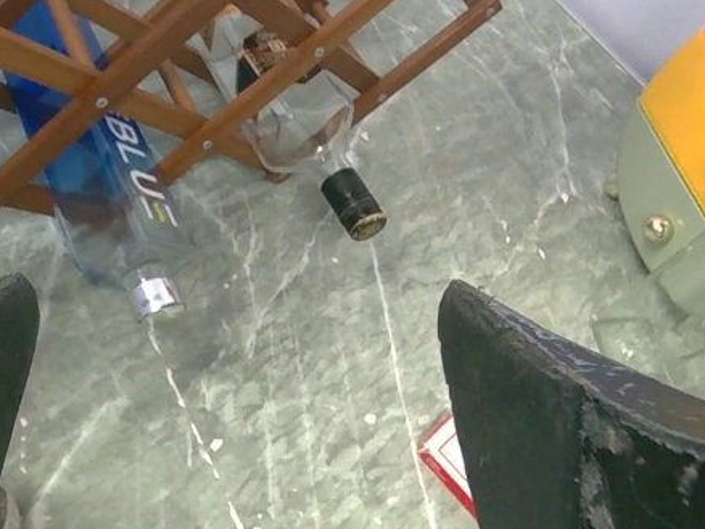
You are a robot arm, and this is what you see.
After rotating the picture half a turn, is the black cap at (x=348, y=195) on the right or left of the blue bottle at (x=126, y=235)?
left
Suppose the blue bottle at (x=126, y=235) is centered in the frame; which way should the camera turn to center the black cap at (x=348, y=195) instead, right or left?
right
